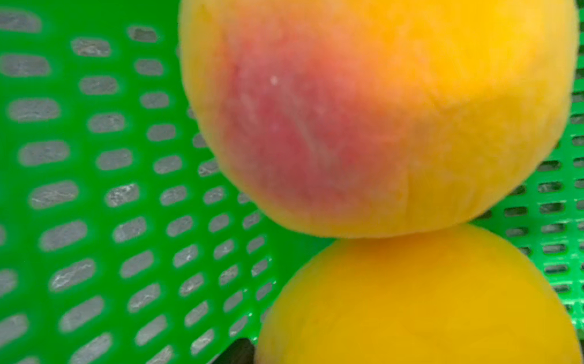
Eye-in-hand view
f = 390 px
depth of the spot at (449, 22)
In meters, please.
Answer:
0.050 m
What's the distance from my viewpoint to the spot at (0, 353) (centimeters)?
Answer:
7.8 cm
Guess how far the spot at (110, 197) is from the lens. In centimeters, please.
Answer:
9.2 cm
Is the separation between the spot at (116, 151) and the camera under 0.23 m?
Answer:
Yes
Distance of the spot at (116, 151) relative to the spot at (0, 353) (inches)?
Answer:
1.4 in
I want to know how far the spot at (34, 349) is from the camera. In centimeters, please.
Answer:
8.3 cm
